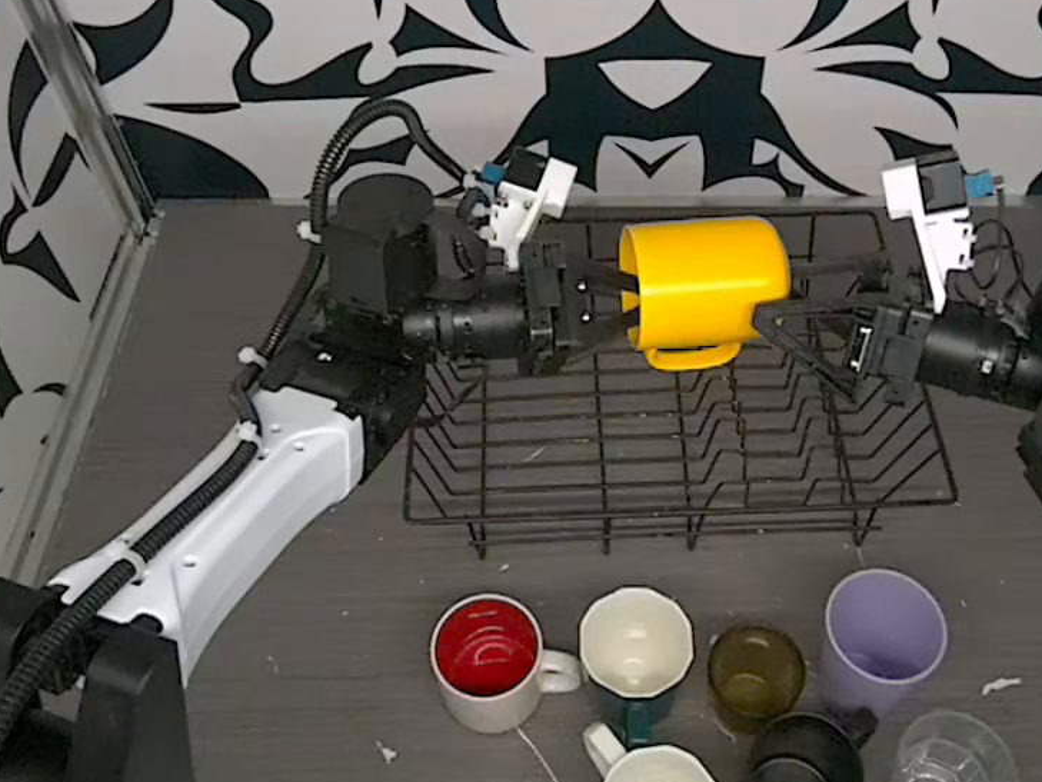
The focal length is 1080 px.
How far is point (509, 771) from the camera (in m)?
0.851
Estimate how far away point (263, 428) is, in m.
0.573
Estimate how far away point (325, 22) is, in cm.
110.3
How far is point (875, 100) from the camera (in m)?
1.175
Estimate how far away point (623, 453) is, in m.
1.026
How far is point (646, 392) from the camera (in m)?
1.051
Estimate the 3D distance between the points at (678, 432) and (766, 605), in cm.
17.8
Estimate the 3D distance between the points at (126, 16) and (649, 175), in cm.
57.6
